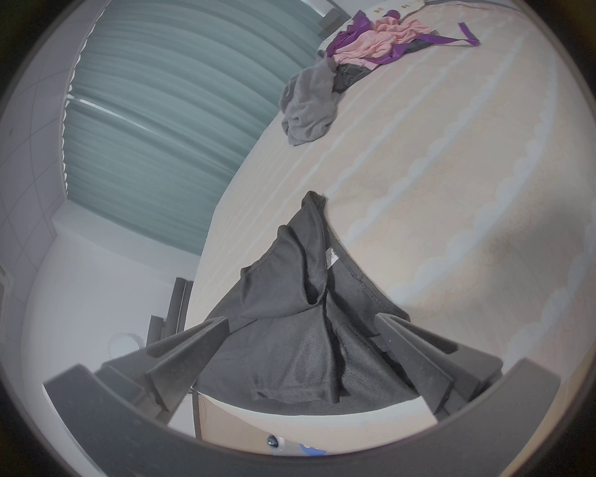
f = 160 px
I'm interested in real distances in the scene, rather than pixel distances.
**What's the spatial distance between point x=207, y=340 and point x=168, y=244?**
About 110.3 in

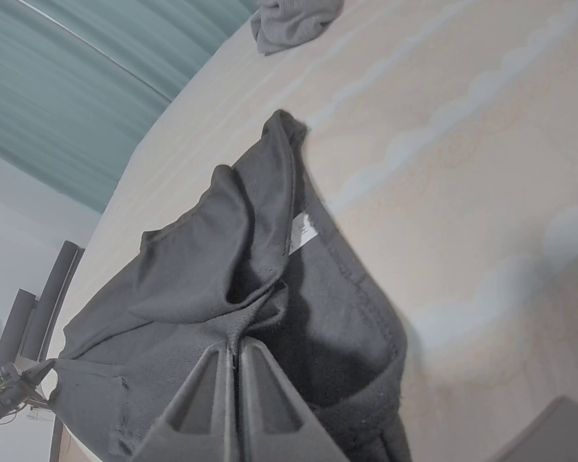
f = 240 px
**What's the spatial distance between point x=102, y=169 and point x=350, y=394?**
About 92.5 in

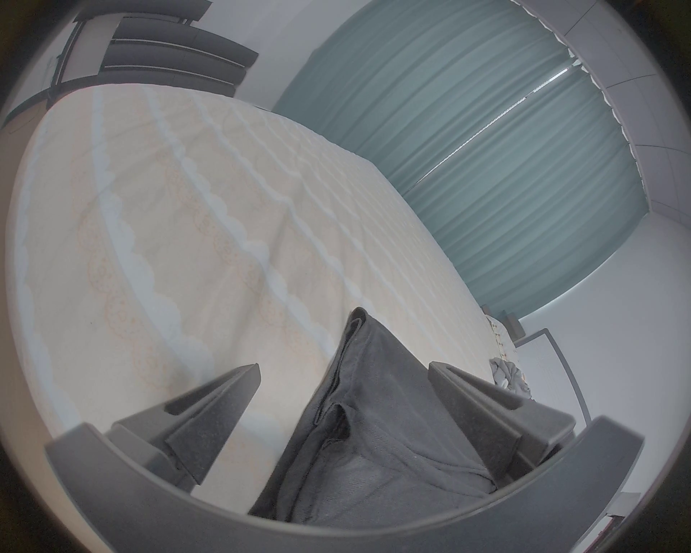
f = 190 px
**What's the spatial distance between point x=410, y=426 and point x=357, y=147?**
About 68.4 in

